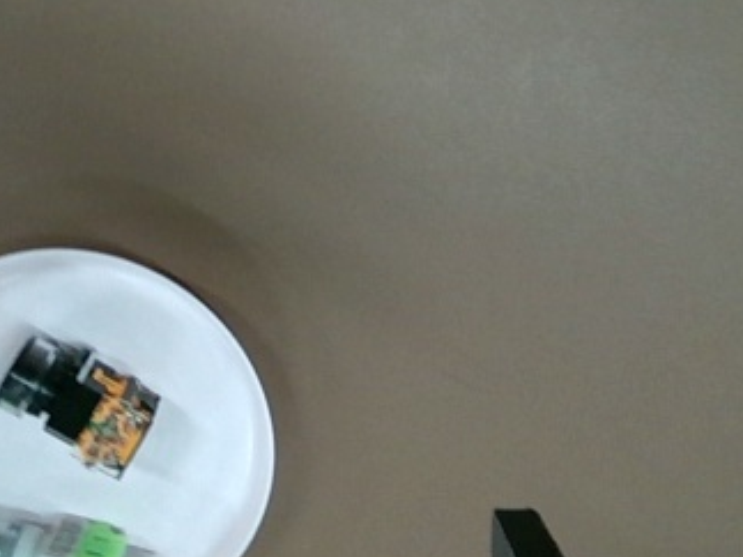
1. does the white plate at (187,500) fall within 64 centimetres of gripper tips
yes
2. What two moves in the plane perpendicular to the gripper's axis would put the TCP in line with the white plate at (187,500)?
3.4 centimetres left; 10.9 centimetres down
